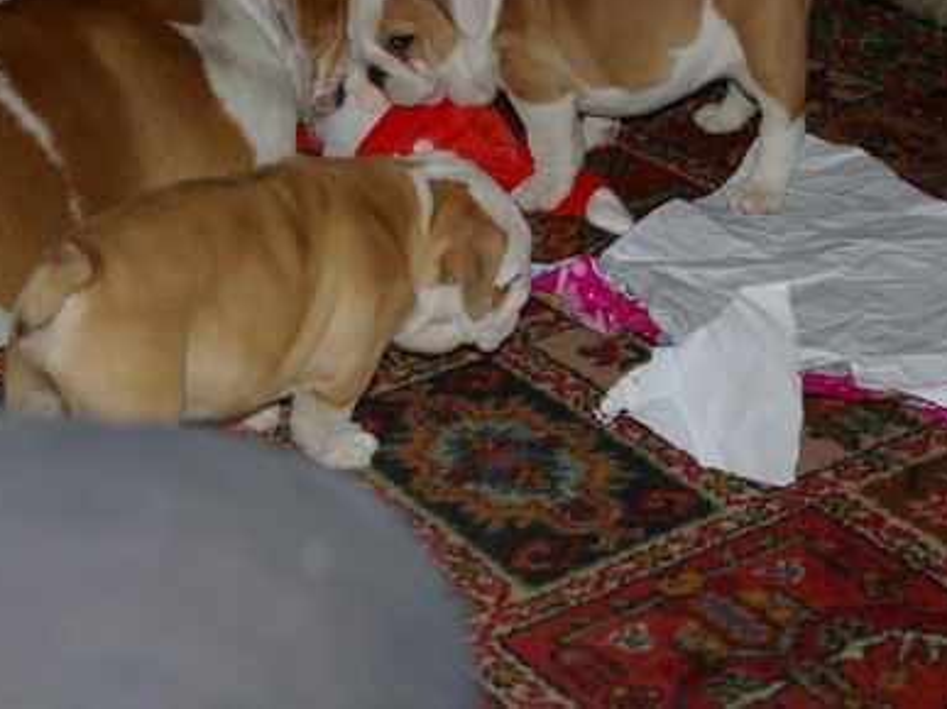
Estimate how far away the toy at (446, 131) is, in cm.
179.0
